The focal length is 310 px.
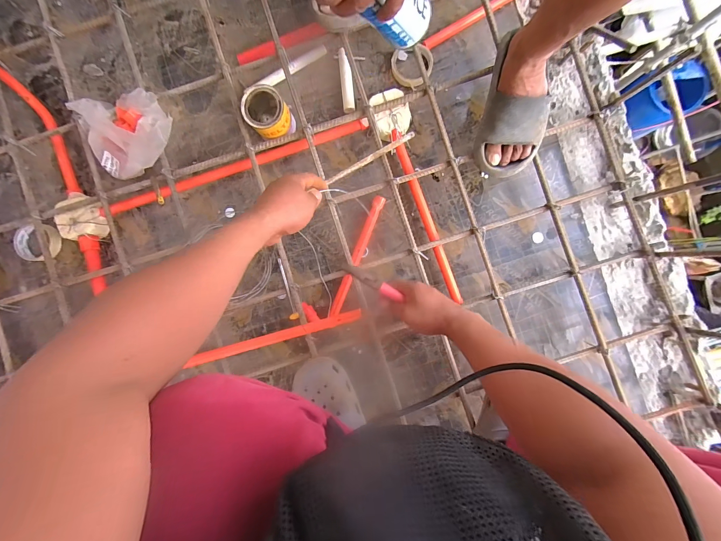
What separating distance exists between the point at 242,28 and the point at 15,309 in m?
0.834

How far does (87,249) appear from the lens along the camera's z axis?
69.4 centimetres

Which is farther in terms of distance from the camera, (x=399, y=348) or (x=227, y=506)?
(x=399, y=348)

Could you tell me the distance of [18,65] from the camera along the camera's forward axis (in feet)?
2.380

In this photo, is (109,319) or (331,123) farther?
(331,123)

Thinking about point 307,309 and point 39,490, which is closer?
point 39,490

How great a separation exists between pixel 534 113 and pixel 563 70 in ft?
0.798

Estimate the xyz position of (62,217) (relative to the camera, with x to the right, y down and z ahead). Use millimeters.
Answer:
(-647, -115, 676)

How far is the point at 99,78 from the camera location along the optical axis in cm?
74.2

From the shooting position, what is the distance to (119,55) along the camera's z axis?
0.746 m

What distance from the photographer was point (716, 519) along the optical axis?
0.215m

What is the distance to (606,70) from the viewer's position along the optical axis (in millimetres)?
702

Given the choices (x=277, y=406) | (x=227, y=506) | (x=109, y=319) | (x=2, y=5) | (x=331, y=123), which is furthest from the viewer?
(x=2, y=5)

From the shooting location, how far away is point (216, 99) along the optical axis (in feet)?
2.376

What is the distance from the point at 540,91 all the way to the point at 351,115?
368 mm

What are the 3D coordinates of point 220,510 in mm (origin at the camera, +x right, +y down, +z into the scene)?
(-95, 164, 212)

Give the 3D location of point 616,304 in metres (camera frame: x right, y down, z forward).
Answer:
(0.588, 0.079, 0.716)

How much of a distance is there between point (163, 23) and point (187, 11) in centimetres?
6.5

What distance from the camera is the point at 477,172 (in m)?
0.705

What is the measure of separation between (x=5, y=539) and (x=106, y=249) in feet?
2.418

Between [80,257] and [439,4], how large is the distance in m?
1.043

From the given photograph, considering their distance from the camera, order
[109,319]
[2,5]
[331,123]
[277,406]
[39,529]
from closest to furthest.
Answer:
1. [39,529]
2. [109,319]
3. [277,406]
4. [331,123]
5. [2,5]

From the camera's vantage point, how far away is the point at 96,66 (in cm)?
74.2
